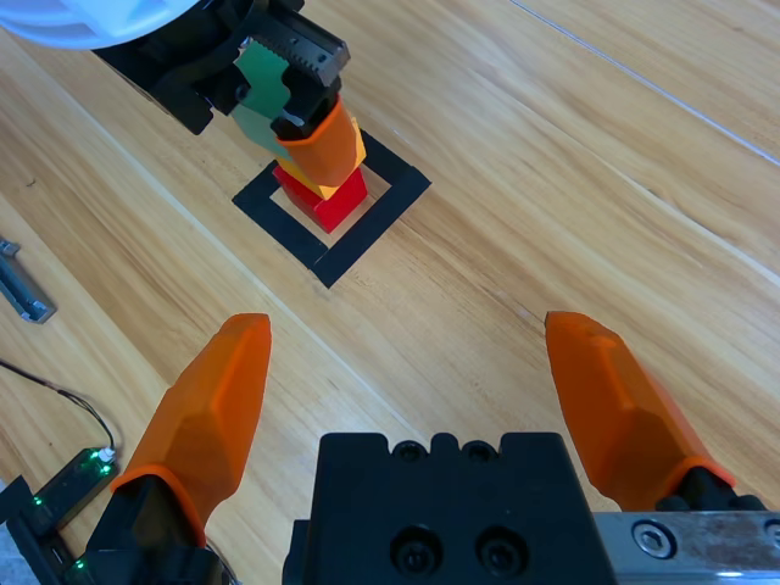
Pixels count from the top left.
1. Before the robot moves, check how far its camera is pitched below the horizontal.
73°
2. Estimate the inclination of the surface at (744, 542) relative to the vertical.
51°
